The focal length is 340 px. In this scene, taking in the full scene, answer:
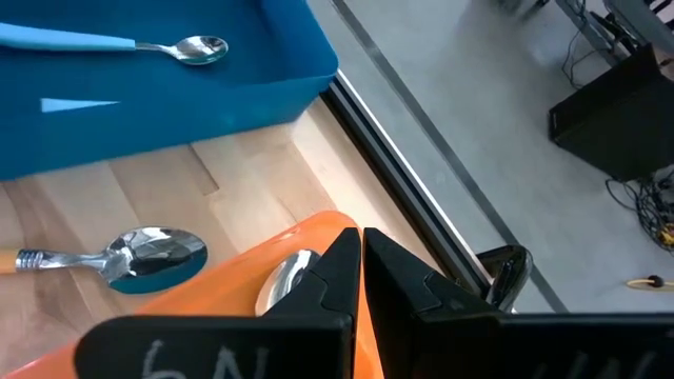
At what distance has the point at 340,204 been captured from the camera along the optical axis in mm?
285

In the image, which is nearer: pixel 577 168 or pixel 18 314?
pixel 18 314

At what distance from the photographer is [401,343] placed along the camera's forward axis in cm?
7.1

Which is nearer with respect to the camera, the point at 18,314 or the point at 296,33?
the point at 18,314

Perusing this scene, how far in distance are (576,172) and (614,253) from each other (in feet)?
1.529

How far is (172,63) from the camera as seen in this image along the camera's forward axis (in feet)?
0.916

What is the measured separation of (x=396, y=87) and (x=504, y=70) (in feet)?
2.948

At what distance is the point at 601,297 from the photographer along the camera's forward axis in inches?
62.50

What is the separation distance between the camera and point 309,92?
10.24 inches

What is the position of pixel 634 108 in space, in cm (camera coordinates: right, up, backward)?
(144.1, 36.5, -163.2)

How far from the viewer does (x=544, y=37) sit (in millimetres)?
2480

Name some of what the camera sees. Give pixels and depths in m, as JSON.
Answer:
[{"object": "black frame rail", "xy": [411, 200], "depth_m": 0.297}, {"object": "orange bin", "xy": [212, 290], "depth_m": 0.221}, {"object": "spoon bowl", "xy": [285, 278], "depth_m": 0.215}]

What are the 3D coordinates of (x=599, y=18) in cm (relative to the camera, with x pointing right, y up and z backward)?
(176.5, 111.0, -226.1)

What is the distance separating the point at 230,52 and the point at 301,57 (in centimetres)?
6.7

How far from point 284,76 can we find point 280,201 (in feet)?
0.405

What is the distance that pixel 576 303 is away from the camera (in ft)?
4.966

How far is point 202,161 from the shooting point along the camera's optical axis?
0.257 m

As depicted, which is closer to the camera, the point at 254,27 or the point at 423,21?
the point at 254,27
